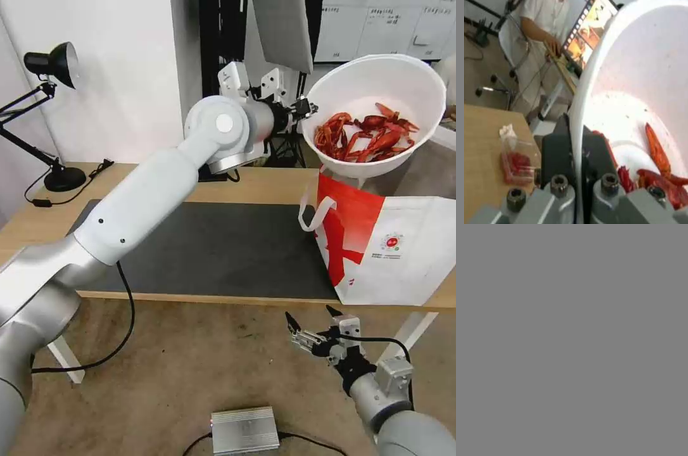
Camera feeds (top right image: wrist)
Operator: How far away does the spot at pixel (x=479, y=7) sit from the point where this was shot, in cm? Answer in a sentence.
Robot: The spot at pixel (x=479, y=7) lies at roughly 277.2 cm from the camera.
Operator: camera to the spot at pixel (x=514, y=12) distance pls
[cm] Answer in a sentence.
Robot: Along the camera's viewing axis, the spot at pixel (x=514, y=12) is 190.3 cm out.
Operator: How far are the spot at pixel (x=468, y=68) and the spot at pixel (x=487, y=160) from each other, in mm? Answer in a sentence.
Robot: The distance of the spot at pixel (x=468, y=68) from the spot at pixel (x=487, y=160) is about 1981 mm.
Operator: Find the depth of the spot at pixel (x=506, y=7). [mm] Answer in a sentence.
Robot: Measured from the camera, the spot at pixel (x=506, y=7) is 1983 mm away.
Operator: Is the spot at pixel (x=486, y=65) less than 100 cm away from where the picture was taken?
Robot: No
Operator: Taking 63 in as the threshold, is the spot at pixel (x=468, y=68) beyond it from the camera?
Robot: Yes
